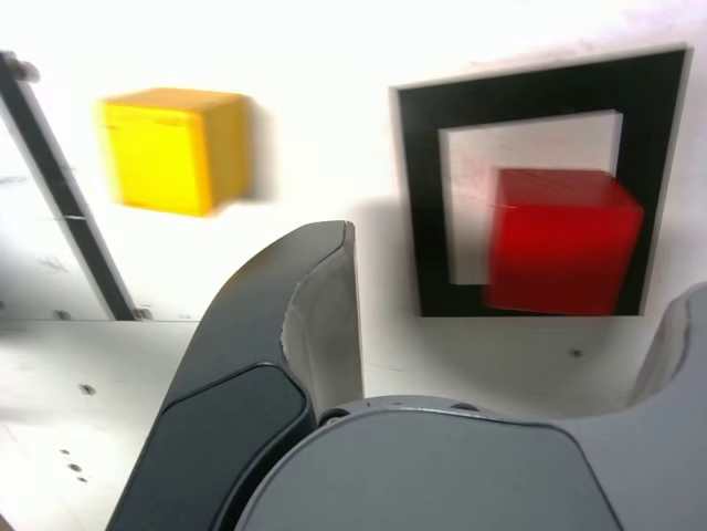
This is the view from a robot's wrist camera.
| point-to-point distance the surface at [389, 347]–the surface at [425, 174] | 9.6 cm |
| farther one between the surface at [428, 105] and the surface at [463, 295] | The surface at [463, 295] |
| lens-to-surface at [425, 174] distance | 18.0 cm |
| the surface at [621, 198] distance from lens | 13.7 cm |
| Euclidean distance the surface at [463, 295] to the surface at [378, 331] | 4.9 cm |
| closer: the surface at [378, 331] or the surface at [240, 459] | The surface at [240, 459] |
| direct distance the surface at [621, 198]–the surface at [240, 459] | 13.7 cm |
